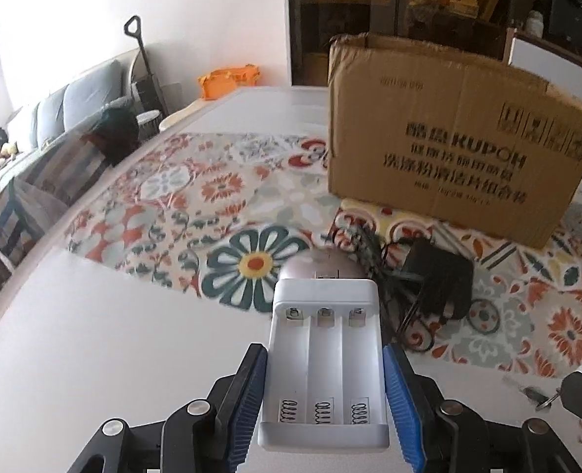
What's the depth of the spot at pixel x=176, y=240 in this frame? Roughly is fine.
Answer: 27 centimetres.
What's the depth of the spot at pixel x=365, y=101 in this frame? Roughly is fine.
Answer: 22 centimetres.
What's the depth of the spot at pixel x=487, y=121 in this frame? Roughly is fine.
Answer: 18 centimetres.
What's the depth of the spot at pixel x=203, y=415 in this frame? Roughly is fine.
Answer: 7 centimetres.
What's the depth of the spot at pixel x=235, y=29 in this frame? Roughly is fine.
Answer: 140 centimetres.
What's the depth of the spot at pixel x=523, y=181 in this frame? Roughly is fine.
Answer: 19 centimetres.
